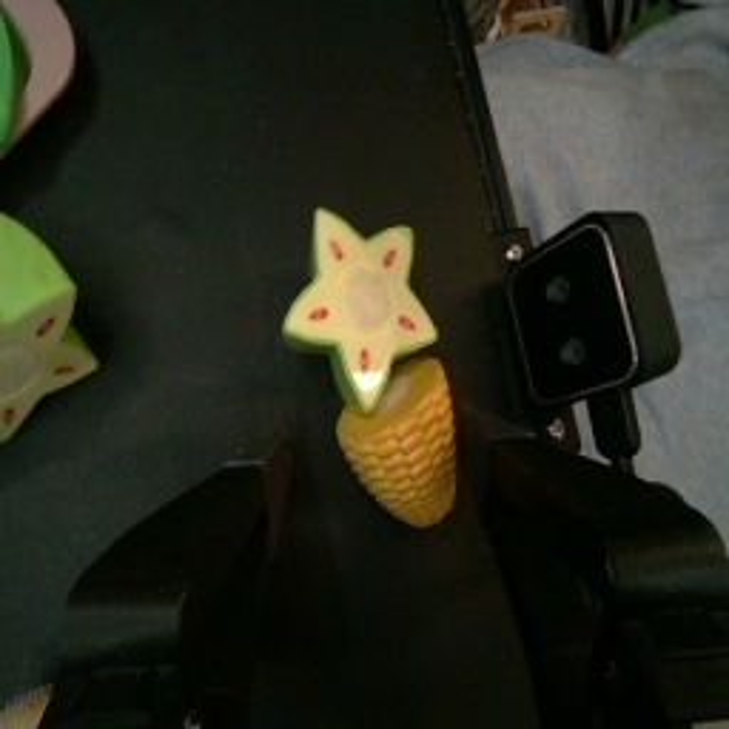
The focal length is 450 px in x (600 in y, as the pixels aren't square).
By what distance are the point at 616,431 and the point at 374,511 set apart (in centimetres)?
9.4

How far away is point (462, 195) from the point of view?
0.194 meters

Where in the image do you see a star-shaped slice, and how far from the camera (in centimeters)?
(360, 294), 14.6 centimeters

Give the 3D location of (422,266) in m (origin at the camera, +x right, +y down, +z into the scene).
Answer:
(0.023, -0.032, 0.185)

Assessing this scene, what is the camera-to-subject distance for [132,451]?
0.148m

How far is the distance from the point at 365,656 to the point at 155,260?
130 millimetres

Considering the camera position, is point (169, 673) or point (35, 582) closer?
point (169, 673)

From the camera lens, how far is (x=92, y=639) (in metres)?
0.068

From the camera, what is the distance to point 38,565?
137 millimetres

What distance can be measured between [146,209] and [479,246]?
133 millimetres

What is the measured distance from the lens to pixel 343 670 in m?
0.156

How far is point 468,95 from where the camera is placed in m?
0.204

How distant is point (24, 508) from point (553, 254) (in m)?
0.191

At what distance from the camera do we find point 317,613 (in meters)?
0.156

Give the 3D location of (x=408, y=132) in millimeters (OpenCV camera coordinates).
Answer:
(18, -76, 192)

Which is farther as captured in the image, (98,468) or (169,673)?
(98,468)

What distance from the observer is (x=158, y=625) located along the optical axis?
68mm
